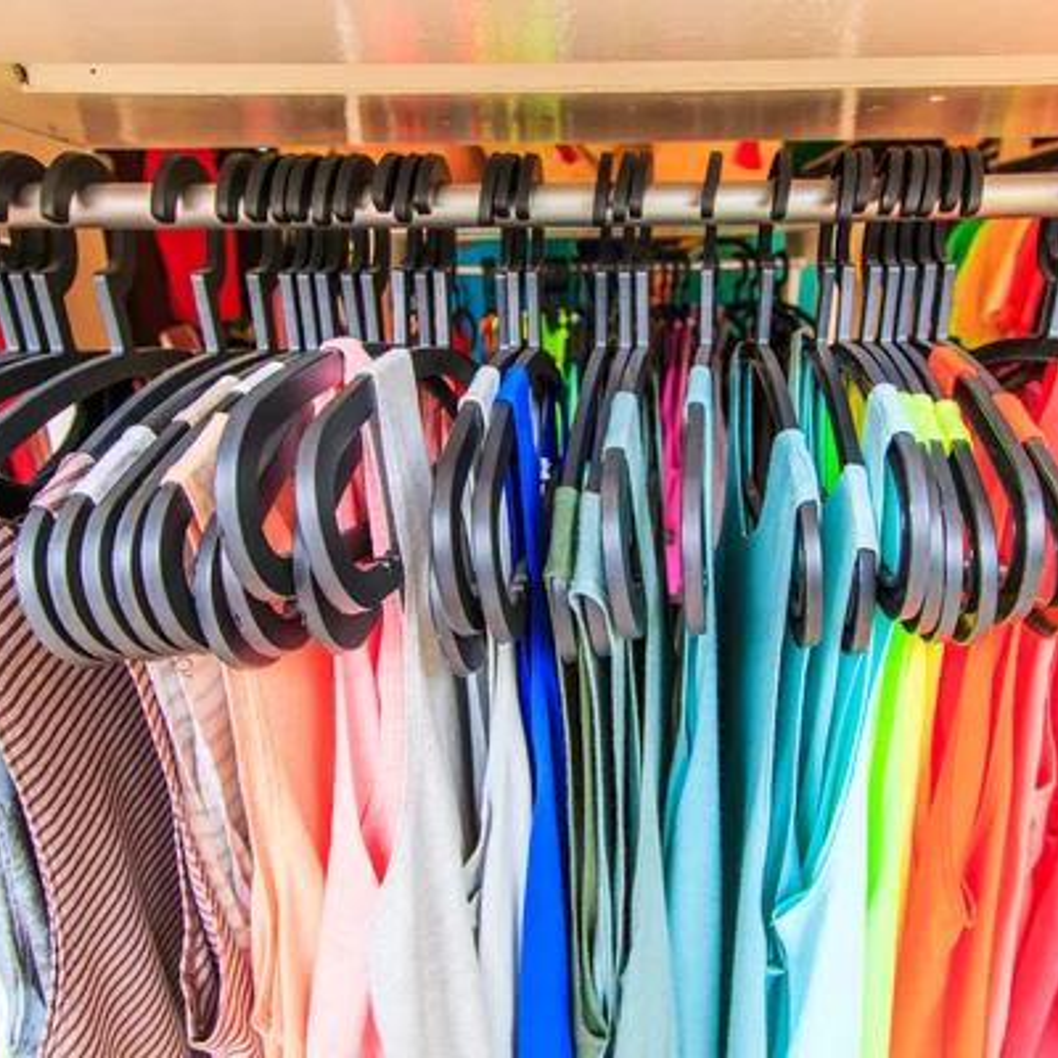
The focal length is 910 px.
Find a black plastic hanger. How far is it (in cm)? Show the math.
Pixel: (585, 421)
Edge pixels: (569, 659), (607, 152)
Apparent span = √((607 - 569)² + (659 - 152)²) = 508 px
Actual span ≈ 23.0 cm
Depth = focal length × actual span / apparent span = 910 × 23.0 / 508 = 41.2 cm
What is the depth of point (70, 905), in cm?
37.8
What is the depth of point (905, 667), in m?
0.386
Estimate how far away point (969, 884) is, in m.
0.410
